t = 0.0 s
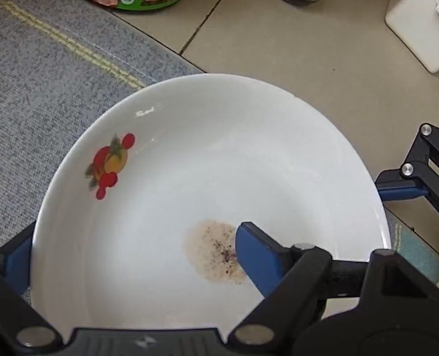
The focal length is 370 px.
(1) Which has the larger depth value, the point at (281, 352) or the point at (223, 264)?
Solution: point at (223, 264)
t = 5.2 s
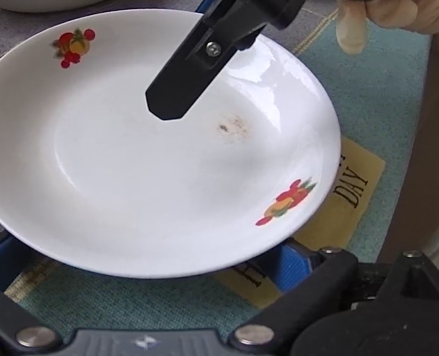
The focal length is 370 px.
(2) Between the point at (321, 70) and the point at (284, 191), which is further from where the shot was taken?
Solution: point at (321, 70)
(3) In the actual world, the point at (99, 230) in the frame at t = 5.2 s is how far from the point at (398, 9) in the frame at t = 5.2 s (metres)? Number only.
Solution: 0.180
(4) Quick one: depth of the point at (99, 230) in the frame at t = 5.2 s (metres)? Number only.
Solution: 0.141
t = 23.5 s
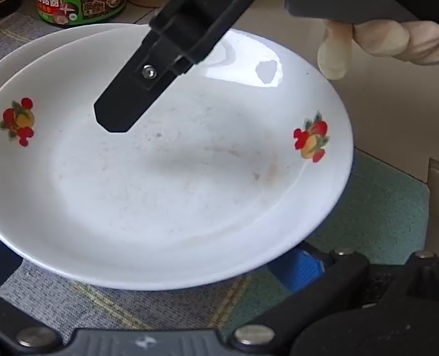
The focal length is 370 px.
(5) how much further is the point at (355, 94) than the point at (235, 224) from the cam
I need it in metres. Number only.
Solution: 0.158
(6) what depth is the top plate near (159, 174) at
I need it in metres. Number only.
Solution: 0.170
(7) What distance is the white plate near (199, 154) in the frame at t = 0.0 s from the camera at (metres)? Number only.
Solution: 0.175
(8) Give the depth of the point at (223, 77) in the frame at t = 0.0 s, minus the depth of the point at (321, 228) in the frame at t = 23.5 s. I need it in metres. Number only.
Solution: -0.055
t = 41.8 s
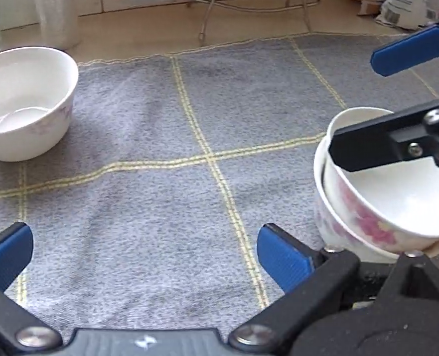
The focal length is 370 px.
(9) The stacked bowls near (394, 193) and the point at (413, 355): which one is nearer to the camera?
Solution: point at (413, 355)
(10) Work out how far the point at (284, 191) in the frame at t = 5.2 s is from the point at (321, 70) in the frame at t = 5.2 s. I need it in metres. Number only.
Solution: 0.141
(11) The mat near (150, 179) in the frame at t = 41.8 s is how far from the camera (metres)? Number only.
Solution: 0.267
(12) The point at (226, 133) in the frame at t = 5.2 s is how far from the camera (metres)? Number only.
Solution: 0.196
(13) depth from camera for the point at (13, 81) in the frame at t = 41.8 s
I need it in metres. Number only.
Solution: 0.281
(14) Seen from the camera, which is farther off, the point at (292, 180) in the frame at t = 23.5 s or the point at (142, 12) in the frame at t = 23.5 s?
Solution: point at (142, 12) in the frame at t = 23.5 s
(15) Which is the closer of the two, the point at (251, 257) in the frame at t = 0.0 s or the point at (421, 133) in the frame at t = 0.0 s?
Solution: point at (251, 257) in the frame at t = 0.0 s
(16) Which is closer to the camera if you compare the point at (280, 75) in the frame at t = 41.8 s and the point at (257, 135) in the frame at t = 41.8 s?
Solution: point at (257, 135) in the frame at t = 41.8 s
